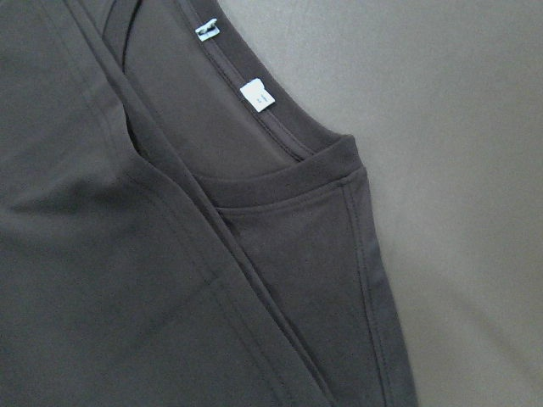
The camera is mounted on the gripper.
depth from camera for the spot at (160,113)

23.7 cm.

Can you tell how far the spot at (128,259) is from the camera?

22.4 cm.

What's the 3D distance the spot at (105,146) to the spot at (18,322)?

11.6 cm.

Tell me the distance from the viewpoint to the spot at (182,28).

24.4 cm.

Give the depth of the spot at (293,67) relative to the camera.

22.8 cm.

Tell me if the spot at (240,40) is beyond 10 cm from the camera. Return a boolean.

True

